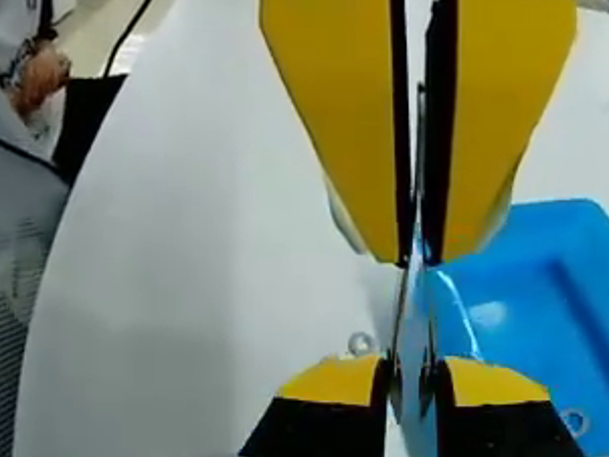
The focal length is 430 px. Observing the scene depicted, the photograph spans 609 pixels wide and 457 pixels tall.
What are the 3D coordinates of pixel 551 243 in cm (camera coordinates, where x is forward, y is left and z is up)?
(23.8, -15.4, -1.3)

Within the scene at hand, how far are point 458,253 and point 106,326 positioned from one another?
223 millimetres

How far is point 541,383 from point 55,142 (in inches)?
32.68

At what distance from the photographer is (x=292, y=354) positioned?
221 millimetres

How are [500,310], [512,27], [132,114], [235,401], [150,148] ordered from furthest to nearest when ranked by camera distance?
[132,114] > [150,148] > [500,310] > [235,401] > [512,27]

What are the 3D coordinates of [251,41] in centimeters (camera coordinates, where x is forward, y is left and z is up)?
(49.9, 7.5, 22.9)

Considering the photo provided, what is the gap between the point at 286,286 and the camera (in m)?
0.252

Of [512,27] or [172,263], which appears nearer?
[512,27]

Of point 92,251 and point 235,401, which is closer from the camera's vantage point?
point 235,401

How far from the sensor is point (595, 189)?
302mm

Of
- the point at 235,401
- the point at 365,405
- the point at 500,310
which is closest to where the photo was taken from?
the point at 365,405

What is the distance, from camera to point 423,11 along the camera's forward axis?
1.960 feet

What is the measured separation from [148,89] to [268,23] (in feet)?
1.328

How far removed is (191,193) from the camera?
30.8cm

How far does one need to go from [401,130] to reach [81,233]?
0.915 feet

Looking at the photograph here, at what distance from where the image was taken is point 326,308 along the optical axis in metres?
0.240

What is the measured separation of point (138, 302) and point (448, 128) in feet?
0.745

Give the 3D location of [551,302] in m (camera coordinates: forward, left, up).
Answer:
(0.228, -0.147, -0.050)

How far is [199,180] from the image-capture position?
31.7cm

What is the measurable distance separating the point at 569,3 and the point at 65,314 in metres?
0.281

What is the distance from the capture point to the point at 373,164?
0.220 ft

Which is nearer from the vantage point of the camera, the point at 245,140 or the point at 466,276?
the point at 466,276

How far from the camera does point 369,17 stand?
5.8 cm
